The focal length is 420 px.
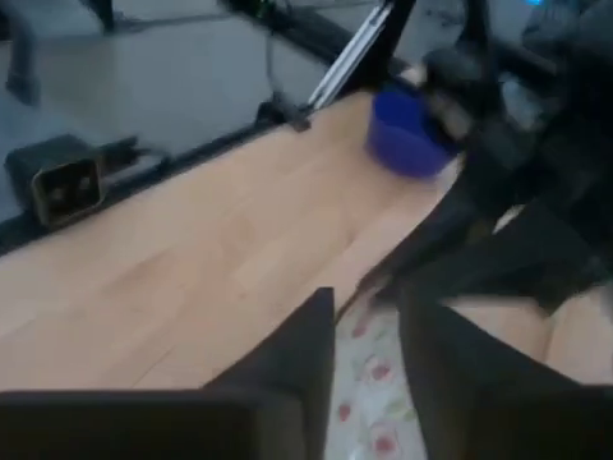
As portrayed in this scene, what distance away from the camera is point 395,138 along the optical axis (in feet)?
1.432

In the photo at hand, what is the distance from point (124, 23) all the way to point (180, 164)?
8.276ft

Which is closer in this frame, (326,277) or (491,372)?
(491,372)

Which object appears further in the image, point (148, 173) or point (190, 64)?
point (190, 64)

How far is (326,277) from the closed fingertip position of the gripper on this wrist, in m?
0.218

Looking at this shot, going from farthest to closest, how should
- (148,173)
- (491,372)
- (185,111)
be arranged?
(185,111), (148,173), (491,372)

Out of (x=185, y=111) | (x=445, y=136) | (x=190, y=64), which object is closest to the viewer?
(x=445, y=136)

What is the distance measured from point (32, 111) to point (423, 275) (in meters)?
0.660

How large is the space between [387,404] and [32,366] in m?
0.205

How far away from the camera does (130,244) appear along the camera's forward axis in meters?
0.301

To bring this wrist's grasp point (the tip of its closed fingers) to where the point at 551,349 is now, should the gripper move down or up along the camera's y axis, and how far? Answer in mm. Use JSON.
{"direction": "down", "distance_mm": 81}

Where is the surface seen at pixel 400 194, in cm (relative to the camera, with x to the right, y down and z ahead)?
(9.9, -3.7, 43.3)

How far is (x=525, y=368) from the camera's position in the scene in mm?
62

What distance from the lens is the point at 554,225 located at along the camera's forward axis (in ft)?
0.497

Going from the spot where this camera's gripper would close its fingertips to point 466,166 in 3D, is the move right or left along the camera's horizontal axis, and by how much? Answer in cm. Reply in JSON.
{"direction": "right", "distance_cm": 5.3}

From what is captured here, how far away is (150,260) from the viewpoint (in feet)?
0.970

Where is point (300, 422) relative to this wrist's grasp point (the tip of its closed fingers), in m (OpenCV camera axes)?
(-0.018, 0.004, -0.057)

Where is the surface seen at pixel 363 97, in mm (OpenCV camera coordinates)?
(80, -184, 576)

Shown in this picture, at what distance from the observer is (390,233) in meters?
0.384

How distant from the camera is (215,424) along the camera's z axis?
0.036 m

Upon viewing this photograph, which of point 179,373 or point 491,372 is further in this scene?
point 179,373

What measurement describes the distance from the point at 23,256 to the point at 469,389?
0.962ft

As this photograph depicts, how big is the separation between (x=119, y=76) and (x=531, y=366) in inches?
90.45

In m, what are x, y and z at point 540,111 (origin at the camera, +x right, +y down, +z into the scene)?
(0.102, -0.052, 0.175)

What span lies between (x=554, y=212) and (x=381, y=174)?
0.300 meters

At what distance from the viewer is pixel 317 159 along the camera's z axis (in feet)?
1.437

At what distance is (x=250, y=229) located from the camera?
34.2cm
